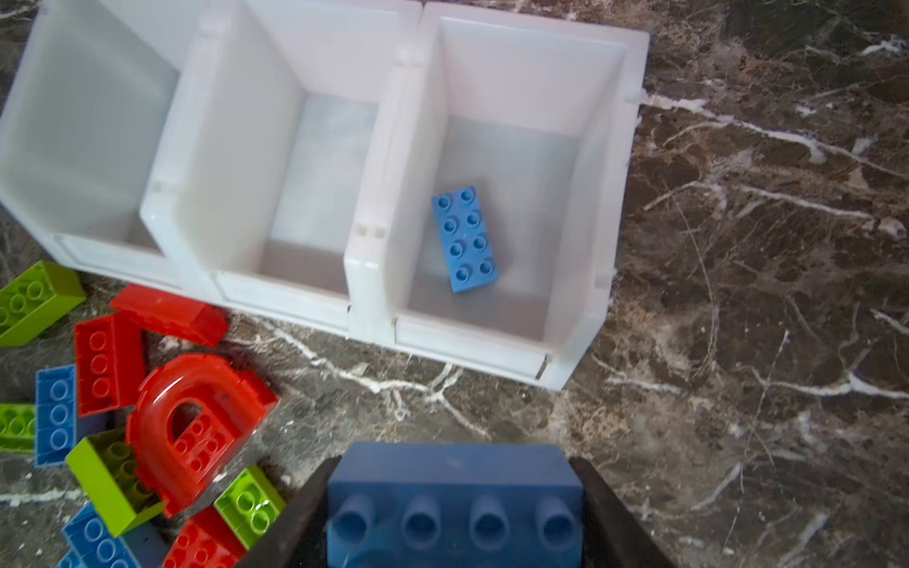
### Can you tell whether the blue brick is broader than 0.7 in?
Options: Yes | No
Yes

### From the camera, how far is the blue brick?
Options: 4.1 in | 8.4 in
8.4 in

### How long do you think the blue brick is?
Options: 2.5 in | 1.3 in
2.5 in

